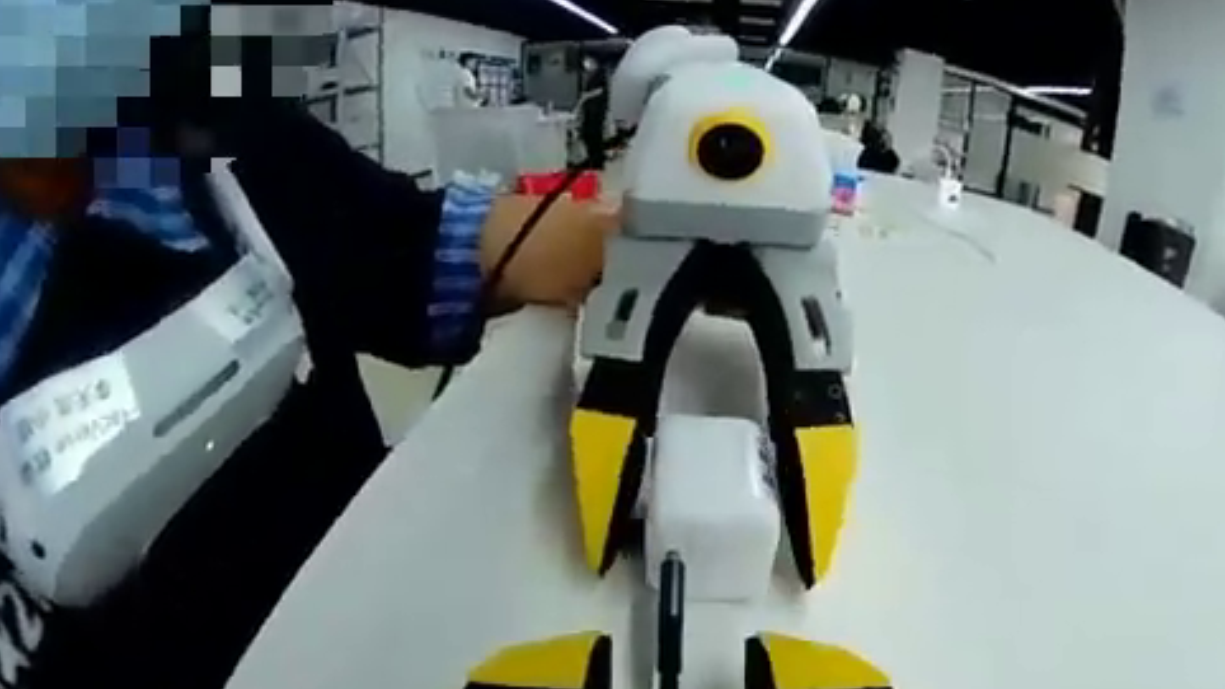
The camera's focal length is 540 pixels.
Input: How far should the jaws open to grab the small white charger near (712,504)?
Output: The real width of the small white charger near (712,504) is roughly 3.6 cm.
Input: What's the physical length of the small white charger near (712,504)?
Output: Tip to tip, the small white charger near (712,504) measures about 5.7 cm.
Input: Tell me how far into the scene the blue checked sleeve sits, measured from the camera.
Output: The distance between the lens and the blue checked sleeve is 33.2 cm.
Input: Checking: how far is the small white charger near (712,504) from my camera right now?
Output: The small white charger near (712,504) lies at roughly 14.5 cm from the camera.
